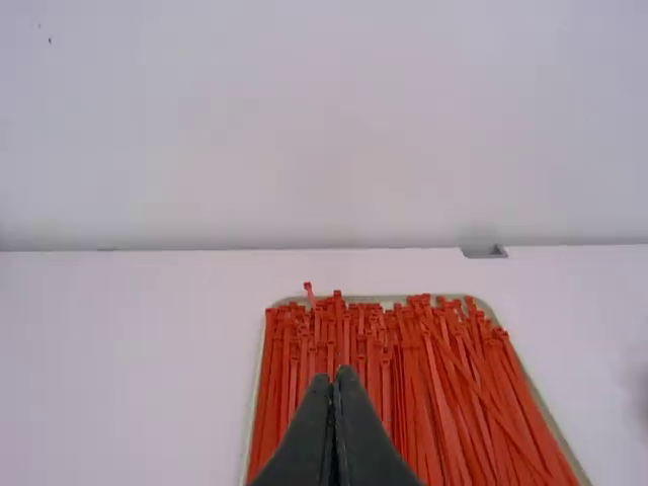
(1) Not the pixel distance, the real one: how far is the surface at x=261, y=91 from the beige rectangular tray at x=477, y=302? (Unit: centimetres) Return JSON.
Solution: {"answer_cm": 37.7}
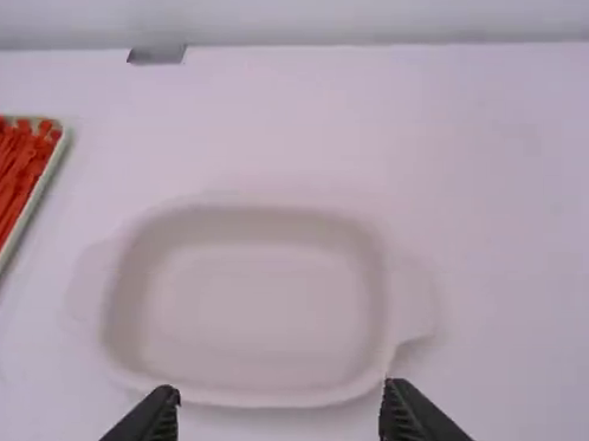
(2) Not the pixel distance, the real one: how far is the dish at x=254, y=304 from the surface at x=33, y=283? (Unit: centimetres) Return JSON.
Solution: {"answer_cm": 17.8}
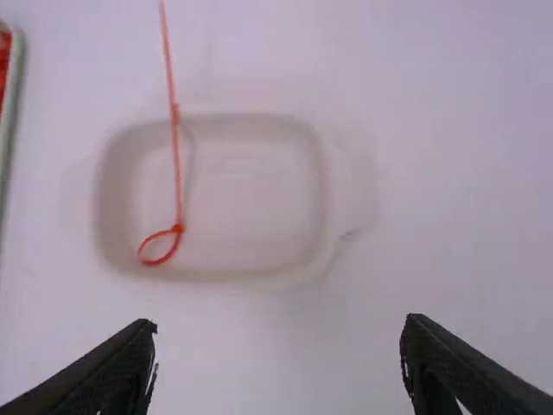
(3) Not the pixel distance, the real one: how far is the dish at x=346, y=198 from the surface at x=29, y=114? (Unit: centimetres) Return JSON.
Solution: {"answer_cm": 30.9}
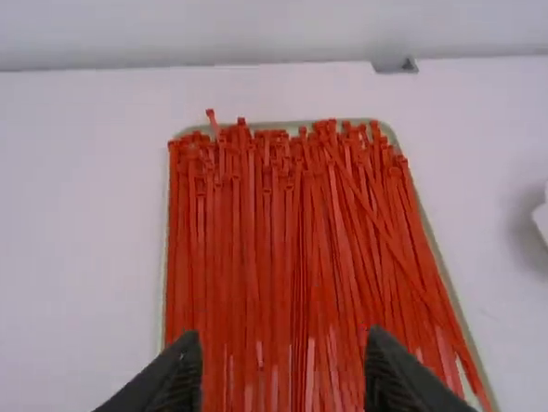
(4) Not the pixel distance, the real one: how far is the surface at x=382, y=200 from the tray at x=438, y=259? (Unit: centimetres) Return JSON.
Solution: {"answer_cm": 8.0}
